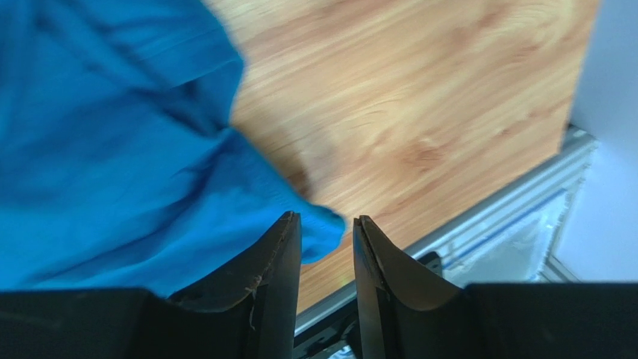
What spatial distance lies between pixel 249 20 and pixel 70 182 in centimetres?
10.9

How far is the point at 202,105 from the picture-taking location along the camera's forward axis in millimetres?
186

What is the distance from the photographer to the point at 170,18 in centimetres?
15.6

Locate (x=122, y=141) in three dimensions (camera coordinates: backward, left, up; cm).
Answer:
(-17.5, 8.8, 1.7)

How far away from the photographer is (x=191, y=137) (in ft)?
0.60

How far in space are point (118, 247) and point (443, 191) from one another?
0.841ft

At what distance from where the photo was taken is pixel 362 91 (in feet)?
0.75

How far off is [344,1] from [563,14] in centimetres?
17.8

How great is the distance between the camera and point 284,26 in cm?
18.3

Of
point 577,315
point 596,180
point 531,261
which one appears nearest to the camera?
point 577,315

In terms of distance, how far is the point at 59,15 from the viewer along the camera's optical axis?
5.53 inches

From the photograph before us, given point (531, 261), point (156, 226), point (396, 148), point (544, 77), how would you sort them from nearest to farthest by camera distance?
point (156, 226) → point (396, 148) → point (544, 77) → point (531, 261)

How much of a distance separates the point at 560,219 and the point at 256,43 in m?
0.51

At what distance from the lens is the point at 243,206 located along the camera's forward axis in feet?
0.70

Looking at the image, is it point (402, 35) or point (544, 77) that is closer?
point (402, 35)

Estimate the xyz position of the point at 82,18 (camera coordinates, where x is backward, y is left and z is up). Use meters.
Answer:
(-0.144, 0.088, 0.060)

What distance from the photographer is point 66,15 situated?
0.14m

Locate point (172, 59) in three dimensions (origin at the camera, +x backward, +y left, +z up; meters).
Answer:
(-0.164, 0.062, 0.051)

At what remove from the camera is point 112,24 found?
150 millimetres

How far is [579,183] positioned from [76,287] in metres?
0.53

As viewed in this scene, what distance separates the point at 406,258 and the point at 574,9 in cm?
26.9

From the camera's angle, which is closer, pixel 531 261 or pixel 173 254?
pixel 173 254

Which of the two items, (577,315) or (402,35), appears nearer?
(577,315)
